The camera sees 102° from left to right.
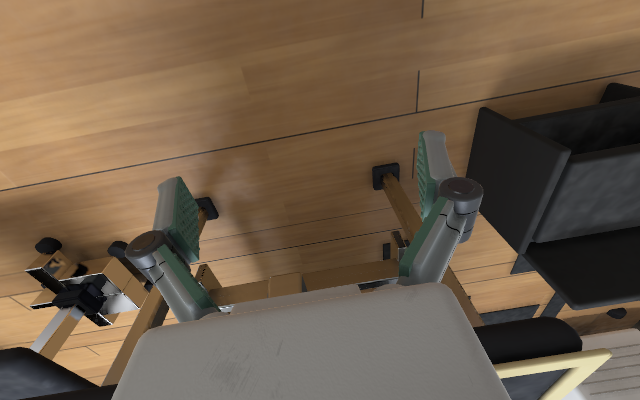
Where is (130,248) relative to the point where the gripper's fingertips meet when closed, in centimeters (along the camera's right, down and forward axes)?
(-6.7, 3.8, -5.0)

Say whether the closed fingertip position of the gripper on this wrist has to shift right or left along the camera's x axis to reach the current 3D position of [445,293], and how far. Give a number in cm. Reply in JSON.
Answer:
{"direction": "right", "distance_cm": 3.9}

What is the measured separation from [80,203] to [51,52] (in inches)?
20.55

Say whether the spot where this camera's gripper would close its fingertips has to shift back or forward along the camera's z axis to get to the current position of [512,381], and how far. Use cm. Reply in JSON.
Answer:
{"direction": "forward", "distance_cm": 19.0}

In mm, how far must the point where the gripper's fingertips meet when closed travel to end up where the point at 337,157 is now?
791

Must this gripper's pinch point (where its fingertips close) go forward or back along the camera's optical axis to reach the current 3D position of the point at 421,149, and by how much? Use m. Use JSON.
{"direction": "back", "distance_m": 0.023}

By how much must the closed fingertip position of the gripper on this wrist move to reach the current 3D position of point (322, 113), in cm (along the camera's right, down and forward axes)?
(1.9, -26.2, 67.8)

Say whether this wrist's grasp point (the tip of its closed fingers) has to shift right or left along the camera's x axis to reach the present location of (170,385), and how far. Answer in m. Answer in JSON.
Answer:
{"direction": "left", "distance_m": 0.019}

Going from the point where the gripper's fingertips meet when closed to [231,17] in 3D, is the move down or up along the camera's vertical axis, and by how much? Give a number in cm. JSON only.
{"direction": "up", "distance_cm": 45.6}

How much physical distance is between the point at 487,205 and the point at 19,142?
155.3 centimetres

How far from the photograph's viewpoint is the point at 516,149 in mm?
729

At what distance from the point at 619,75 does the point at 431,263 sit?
1.270 meters

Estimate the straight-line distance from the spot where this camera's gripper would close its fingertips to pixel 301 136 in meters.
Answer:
0.747

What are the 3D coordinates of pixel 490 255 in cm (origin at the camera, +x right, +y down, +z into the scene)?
(87.8, 28.6, 133.1)

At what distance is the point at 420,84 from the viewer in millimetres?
806

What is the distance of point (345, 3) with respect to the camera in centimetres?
67.2

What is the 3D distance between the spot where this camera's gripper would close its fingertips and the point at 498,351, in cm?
35.1

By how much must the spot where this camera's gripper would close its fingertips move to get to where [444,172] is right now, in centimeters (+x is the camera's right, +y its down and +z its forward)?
(6.6, 0.6, -4.4)

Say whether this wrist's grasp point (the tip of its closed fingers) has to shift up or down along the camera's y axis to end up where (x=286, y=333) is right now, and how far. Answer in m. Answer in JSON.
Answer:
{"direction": "down", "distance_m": 0.047}

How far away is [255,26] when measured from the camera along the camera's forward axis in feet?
2.251
